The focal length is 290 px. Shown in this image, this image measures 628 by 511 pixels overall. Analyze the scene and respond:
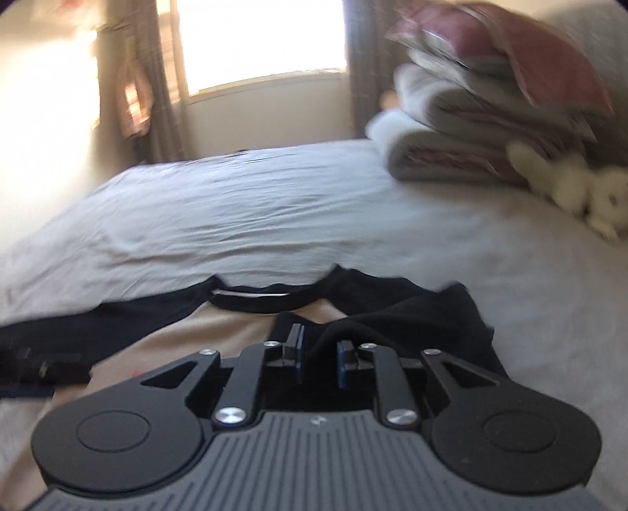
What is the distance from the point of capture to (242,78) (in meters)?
2.149

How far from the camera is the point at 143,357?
22.8 cm

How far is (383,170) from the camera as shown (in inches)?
29.67

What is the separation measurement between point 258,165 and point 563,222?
94.0 centimetres

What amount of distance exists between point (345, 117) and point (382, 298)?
2.275 m

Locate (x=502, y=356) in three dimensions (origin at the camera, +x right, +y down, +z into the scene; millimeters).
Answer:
(156, 80, 199)

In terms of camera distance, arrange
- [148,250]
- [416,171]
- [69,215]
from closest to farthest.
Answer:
1. [148,250]
2. [416,171]
3. [69,215]

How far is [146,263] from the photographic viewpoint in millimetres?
411

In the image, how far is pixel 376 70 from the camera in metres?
1.908

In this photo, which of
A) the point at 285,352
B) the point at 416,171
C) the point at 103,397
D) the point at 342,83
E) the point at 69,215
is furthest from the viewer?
the point at 342,83

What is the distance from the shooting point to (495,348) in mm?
208

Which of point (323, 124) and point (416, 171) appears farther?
point (323, 124)

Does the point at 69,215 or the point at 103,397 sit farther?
the point at 69,215

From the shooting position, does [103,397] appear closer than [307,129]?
Yes

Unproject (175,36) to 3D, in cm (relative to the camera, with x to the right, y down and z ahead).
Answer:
(-125.9, -200.7, 179.5)

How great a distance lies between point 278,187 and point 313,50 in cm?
211.2

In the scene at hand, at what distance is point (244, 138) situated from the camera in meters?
2.310

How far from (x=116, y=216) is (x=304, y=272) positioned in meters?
0.686

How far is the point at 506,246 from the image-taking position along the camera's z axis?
0.344 m

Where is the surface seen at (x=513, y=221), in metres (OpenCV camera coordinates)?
(0.329, -0.067, 0.405)

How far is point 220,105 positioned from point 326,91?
91.5 centimetres

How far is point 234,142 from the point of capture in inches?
91.57

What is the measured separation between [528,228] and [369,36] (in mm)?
2188
